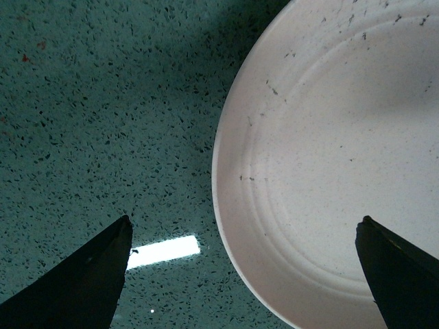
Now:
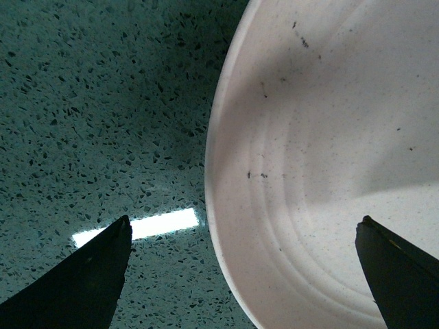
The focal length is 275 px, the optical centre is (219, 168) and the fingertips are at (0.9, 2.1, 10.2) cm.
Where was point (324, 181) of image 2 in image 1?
[294, 183]
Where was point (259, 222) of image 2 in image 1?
[249, 212]
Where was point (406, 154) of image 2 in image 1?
[348, 163]
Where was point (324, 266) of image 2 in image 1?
[299, 249]
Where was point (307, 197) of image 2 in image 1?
[283, 194]
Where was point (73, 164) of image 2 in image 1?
[118, 171]
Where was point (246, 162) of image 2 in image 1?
[239, 169]
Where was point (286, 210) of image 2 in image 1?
[268, 204]
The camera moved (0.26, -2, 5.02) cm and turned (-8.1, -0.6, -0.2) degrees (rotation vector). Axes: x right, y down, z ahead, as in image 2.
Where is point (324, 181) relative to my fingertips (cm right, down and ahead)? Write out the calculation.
In image 1: (294, 183)
Lens distortion: small
Corrected for the turn = (294, 183) rotated by (8.1, 0.6, 0.2) degrees = (297, 144)
Shift in y = 144 - 181 = -37 px
Pixels from centre = 144 - 168 = -24 px
Depth = (focal length · move down - pixels from centre · move ahead) / shift = (275 · (-2) - (-24) · 5.02) / (-37) = (-550 - (-120.48)) / (-37) = -429.52 / (-37) = 11.6 cm
Right of the camera = (x - centre x) · depth / focal length = (324 - 219) · 11.6 / 275 = 4.4 cm
Down from the camera = (y - centre y) · depth / focal length = (181 - 168) · 11.6 / 275 = 0.5 cm
From the fingertips = (right, down, depth) - fingertips = (4.4, 0.5, 11.6) - (0.9, 2.1, 10.2) = (3.5, -1.6, 1.4) cm
Between the fingers? no
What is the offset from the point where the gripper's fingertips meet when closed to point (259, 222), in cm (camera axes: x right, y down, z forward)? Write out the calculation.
In image 1: (249, 212)
Lens distortion: small
Corrected for the turn = (249, 212) rotated by (8.1, 0.6, 0.2) degrees = (251, 173)
Shift in y = 173 - 222 = -49 px
Pixels from centre = 173 - 168 = 5 px
Depth = (focal length · move down - pixels from centre · move ahead) / shift = (275 · (-2) - 5 · 5.02) / (-49) = (-550 - 25.1) / (-49) = -575.1 / (-49) = 11.7 cm
Right of the camera = (x - centre x) · depth / focal length = (259 - 219) · 11.7 / 275 = 1.7 cm
Down from the camera = (y - centre y) · depth / focal length = (222 - 168) · 11.7 / 275 = 2.3 cm
From the fingertips = (right, down, depth) - fingertips = (1.7, 2.3, 11.7) - (0.9, 2.1, 10.2) = (0.8, 0.2, 1.5) cm
Between the fingers? maybe
